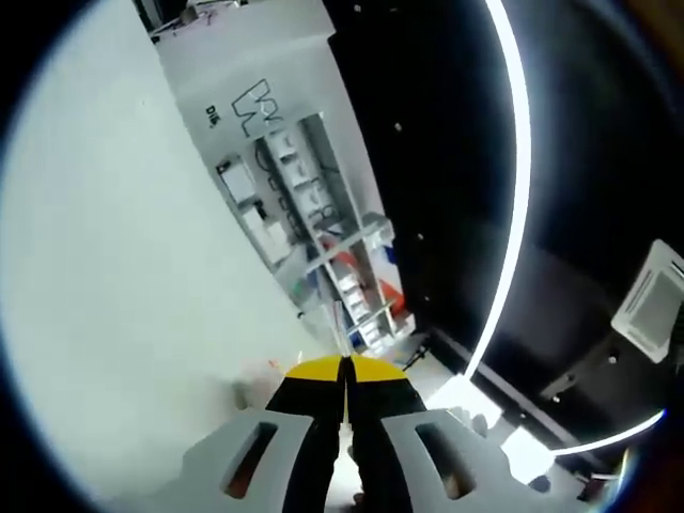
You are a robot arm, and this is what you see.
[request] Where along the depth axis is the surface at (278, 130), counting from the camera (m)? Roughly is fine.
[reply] 1.87 m or so.
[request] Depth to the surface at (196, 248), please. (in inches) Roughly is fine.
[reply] It's 10 in away.
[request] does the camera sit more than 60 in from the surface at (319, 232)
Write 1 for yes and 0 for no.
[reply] 1
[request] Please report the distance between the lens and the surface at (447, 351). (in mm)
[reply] I'd estimate 4812 mm.
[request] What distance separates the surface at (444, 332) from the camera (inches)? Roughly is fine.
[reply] 173 in from the camera.
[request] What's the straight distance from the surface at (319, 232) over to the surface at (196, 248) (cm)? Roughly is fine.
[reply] That's roughly 270 cm.
